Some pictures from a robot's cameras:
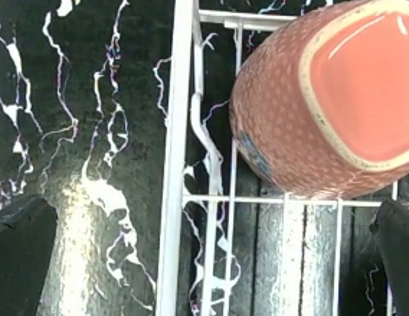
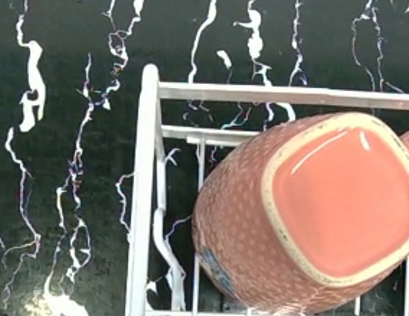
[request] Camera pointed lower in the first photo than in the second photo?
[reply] yes
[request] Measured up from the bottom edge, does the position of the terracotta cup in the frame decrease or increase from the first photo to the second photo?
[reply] decrease
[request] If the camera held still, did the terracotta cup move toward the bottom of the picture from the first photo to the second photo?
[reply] yes
